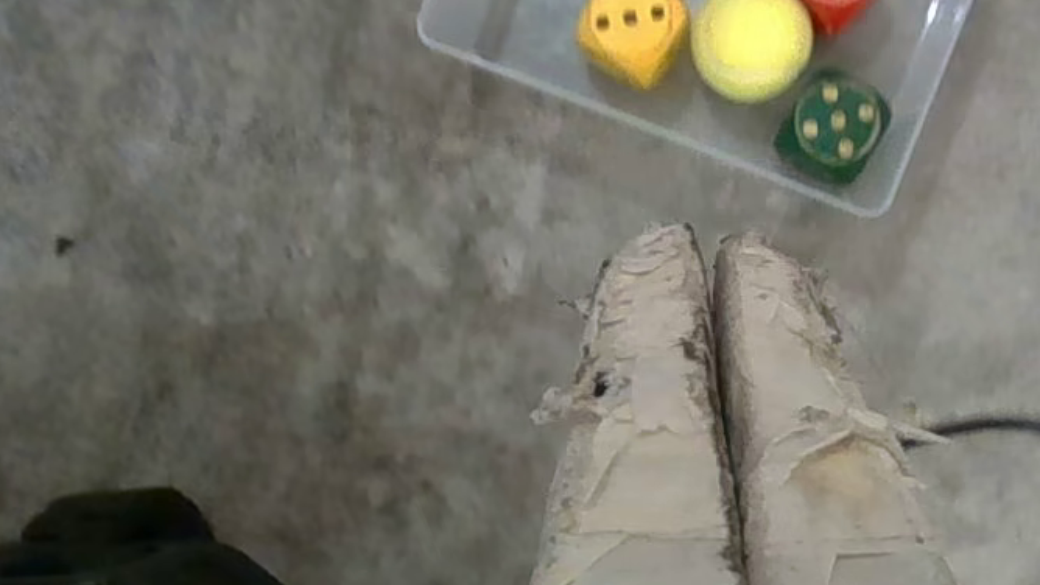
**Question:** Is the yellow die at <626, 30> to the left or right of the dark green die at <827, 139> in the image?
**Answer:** left

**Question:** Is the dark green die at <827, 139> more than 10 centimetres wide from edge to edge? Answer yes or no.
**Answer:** No

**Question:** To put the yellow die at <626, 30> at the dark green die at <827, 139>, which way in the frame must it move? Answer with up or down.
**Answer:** down

